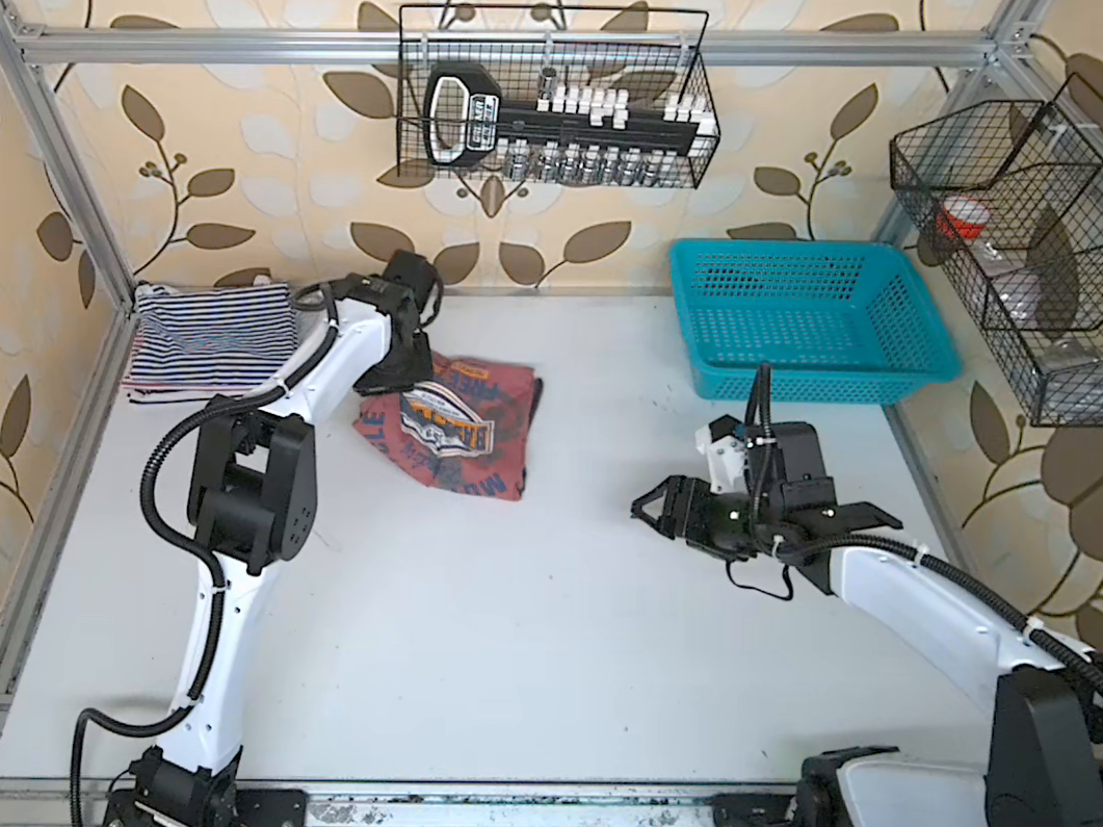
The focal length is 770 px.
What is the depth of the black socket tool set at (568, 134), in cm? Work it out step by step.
Actual size ≈ 11.7 cm
Edge pixels: (565, 185), (572, 84)
Size in pixels = √((572 − 565)² + (185 − 84)²) = 101 px
Depth = focal length × actual size ÷ size in pixels = 770 × 11.7 ÷ 101 = 89.2 cm
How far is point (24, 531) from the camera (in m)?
1.012
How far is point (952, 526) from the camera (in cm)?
102.1
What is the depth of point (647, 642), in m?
0.911
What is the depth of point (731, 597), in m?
0.754
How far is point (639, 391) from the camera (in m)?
1.102
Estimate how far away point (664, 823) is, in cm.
76.4
